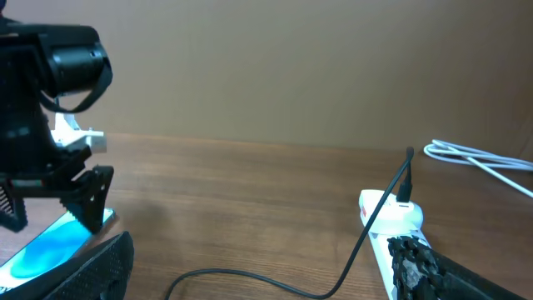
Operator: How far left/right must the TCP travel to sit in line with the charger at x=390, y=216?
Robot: Right by 151 mm
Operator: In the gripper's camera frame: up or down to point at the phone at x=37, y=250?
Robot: Down
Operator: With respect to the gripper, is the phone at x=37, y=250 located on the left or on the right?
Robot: Left
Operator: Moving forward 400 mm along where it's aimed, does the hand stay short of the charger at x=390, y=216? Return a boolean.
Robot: False
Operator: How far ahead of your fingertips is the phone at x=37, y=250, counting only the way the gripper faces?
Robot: 163 mm
